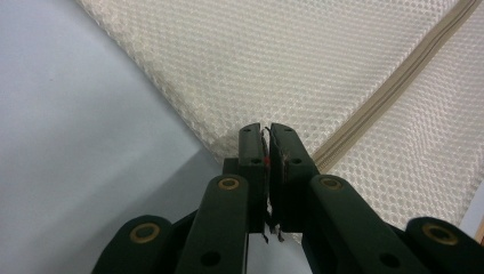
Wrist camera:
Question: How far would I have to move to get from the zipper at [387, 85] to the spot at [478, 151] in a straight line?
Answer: 0.067 m.

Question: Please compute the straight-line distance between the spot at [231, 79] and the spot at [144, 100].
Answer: 0.042 m.

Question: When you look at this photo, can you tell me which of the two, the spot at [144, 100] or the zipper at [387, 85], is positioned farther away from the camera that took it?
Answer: The zipper at [387, 85].

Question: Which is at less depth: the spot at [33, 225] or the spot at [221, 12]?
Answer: The spot at [33, 225].

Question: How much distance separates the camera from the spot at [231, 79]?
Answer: 0.123 m.

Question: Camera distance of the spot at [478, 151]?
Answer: 0.146 m.

